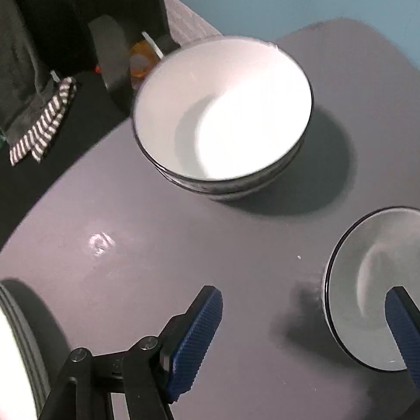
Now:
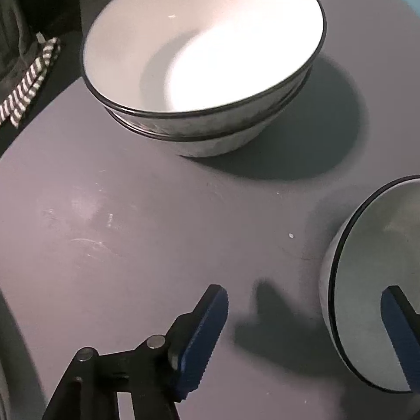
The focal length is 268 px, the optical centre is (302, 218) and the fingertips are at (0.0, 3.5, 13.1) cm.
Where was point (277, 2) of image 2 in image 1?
[275, 74]
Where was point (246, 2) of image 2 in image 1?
[251, 72]
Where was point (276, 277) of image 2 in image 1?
[288, 291]
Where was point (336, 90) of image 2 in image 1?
[329, 136]
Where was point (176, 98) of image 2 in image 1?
[204, 155]
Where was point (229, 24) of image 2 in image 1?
[239, 89]
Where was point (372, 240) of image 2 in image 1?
[363, 258]
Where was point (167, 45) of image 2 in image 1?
[191, 109]
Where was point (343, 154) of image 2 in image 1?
[337, 190]
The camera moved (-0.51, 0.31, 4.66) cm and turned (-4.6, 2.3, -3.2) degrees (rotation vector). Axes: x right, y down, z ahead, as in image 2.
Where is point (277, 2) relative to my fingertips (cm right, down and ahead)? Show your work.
Match in image 1: (275, 74)
Lens distortion: too large to triangulate
Depth by eye ≈ 11.1 cm
Right of the camera ≈ -1.4 cm
Down from the camera ≈ -11.8 cm
Offset = (right, down, depth) − fingertips = (-1.4, -11.8, 11.1) − (0.0, 3.5, 13.1) = (-1.4, -15.3, -2.0) cm
Is that point where the fingertips would close? no
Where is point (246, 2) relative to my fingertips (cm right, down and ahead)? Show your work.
Match in image 1: (251, 72)
Lens distortion: too large to triangulate
Depth by eye ≈ 11.6 cm
Right of the camera ≈ -3.3 cm
Down from the camera ≈ -12.6 cm
Offset = (right, down, depth) − fingertips = (-3.3, -12.6, 11.6) − (0.0, 3.5, 13.1) = (-3.3, -16.1, -1.5) cm
Is that point where the fingertips would close? no
